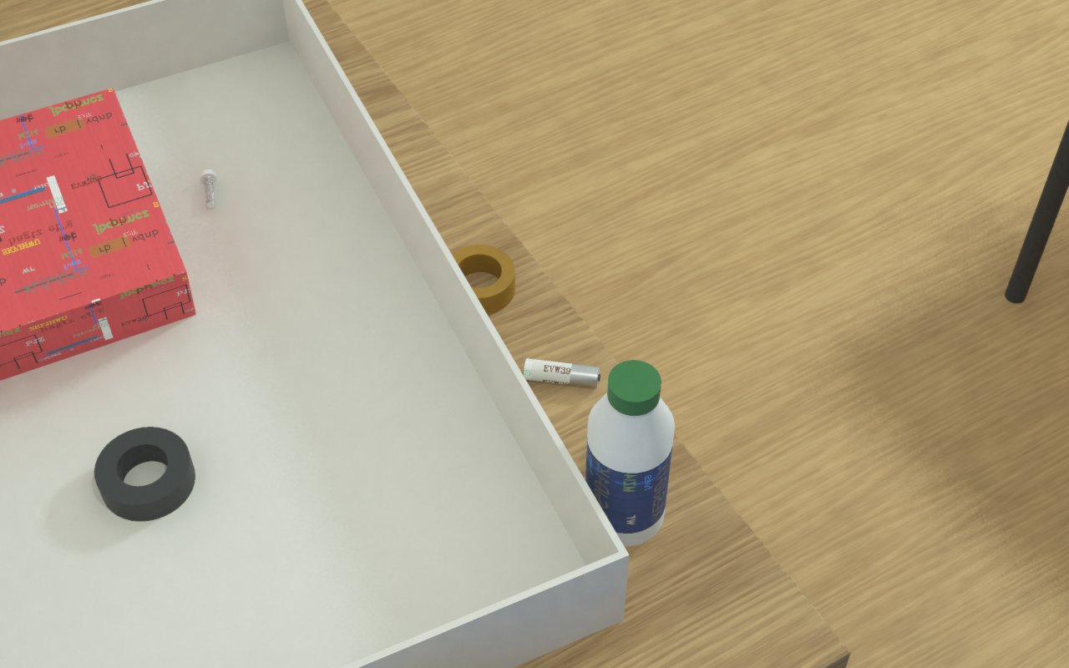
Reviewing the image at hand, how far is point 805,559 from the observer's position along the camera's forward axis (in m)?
1.760

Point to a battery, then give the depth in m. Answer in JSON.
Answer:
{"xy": [561, 373], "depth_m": 0.985}

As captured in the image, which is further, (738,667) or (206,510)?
(206,510)

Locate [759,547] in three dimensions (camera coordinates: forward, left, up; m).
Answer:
(0.913, -0.140, -0.132)

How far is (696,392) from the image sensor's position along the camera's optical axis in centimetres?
192.2

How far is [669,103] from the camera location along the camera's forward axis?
7.484 ft

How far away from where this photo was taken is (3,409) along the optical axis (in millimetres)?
979

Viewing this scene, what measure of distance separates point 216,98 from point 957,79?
58.22 inches

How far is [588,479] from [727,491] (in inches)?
37.96

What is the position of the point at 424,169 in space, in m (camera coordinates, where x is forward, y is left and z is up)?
(1.128, 0.084, 0.126)

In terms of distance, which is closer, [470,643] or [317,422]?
[470,643]

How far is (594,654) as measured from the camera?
0.867m

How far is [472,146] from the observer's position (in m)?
2.221

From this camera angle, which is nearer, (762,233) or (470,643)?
(470,643)

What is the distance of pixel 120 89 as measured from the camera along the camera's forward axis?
3.884 feet

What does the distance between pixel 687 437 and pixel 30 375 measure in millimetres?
1034

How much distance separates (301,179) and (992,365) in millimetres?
1154

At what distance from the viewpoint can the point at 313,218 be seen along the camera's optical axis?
1092 millimetres
